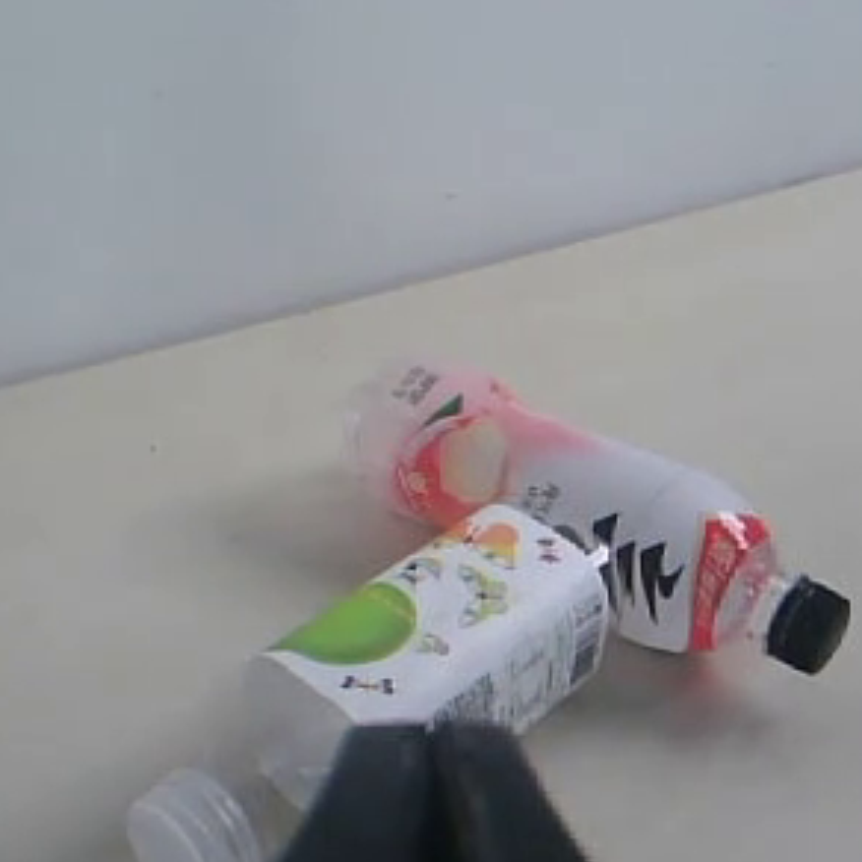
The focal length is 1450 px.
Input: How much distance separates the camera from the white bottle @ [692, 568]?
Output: About 49.8 centimetres.
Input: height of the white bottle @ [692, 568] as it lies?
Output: About 6.4 centimetres.
